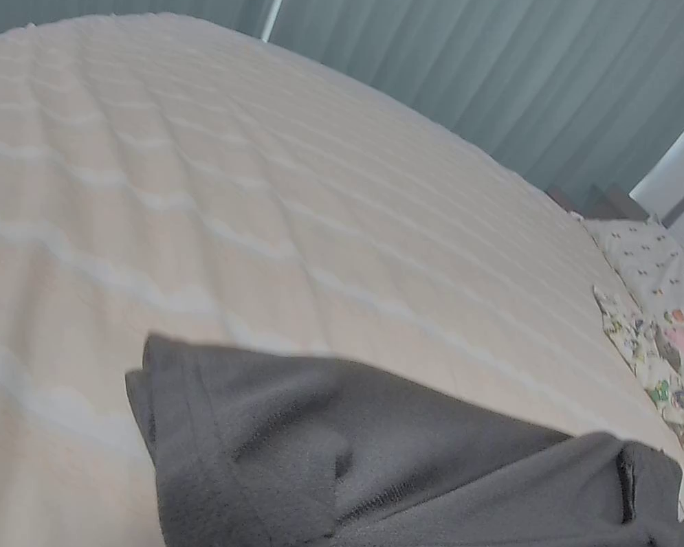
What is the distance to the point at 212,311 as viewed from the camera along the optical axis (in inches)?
6.71

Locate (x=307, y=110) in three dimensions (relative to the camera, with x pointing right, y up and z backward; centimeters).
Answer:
(-4.4, 25.1, -54.8)

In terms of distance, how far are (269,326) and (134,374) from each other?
0.075 meters

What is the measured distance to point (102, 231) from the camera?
17.4 cm

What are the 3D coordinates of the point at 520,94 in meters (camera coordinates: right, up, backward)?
(0.760, 0.767, -1.451)

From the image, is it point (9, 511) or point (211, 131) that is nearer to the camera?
point (9, 511)

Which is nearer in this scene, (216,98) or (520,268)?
(216,98)

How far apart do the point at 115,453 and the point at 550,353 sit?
1.321 feet

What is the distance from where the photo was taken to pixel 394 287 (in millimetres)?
278

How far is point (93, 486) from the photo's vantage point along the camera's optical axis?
8.7 centimetres

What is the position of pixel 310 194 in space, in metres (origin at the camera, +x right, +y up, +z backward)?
(-0.027, 0.070, -0.324)

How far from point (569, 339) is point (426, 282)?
0.827 ft

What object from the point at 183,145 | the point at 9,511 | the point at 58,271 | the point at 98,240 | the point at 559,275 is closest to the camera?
the point at 9,511

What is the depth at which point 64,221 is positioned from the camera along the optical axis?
166 millimetres

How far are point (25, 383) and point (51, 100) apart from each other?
1.011ft

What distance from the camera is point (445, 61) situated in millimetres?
1394

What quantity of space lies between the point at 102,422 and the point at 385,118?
0.820 m

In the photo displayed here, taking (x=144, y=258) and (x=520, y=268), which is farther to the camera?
(x=520, y=268)

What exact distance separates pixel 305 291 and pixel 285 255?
33mm

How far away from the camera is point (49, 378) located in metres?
0.105

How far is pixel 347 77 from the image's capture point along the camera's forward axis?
3.516ft

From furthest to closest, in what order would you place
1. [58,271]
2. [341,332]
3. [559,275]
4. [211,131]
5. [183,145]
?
[559,275] → [211,131] → [183,145] → [341,332] → [58,271]

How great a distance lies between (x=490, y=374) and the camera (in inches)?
10.43
